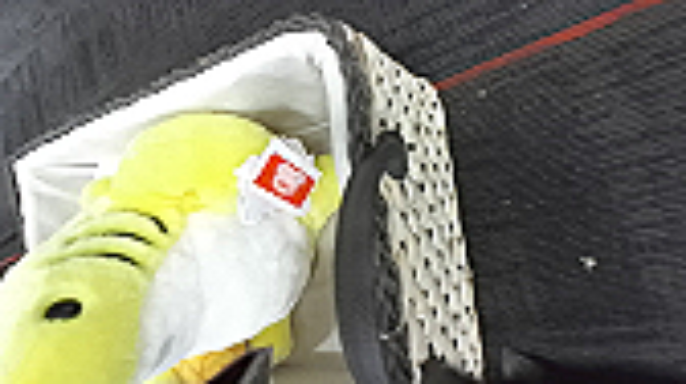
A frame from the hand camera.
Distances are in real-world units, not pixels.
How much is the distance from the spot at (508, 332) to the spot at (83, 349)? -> Approximately 0.303 m.
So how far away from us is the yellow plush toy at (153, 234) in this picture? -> It's 0.231 m away.
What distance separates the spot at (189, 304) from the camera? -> About 0.235 m from the camera.
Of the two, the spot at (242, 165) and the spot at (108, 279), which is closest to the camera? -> The spot at (108, 279).
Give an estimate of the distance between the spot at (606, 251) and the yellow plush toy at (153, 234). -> 0.323 m or so.
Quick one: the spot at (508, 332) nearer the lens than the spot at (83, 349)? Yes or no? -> No.
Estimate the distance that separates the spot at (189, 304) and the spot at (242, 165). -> Around 0.098 m, point to point.
